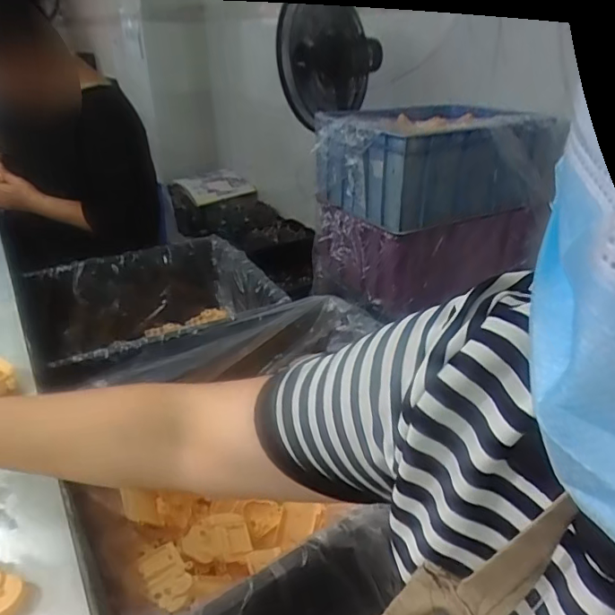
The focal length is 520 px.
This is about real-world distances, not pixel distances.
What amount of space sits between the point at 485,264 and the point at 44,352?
120.5 cm

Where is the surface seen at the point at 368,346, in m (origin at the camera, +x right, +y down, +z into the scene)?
(0.035, 0.022, 0.297)

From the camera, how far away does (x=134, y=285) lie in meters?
1.211

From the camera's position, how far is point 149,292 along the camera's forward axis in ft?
4.084

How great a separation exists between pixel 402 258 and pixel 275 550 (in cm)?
81.5

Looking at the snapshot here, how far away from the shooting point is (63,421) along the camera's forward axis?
38.5cm

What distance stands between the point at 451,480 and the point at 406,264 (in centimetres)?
114.0

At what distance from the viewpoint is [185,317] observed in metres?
1.339

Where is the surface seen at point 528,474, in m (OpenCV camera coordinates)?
(0.093, 0.070, 0.219)

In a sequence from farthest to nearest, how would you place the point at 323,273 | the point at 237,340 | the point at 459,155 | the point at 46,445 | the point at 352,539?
the point at 323,273, the point at 459,155, the point at 237,340, the point at 352,539, the point at 46,445

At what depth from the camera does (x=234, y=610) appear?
464 millimetres

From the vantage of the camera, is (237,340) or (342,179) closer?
(237,340)

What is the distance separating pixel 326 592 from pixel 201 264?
3.048 ft

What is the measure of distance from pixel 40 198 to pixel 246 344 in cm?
65.3

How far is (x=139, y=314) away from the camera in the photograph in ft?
4.132

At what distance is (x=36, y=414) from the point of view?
38.8 cm

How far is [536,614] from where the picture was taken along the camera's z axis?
0.212 m

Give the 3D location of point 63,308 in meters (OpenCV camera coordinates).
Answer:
(-0.531, 0.003, 1.130)

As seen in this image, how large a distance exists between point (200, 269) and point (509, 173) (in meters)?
0.873

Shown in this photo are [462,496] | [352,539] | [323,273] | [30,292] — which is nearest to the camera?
[462,496]

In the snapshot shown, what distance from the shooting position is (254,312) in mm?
919

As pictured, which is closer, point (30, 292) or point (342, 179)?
point (30, 292)
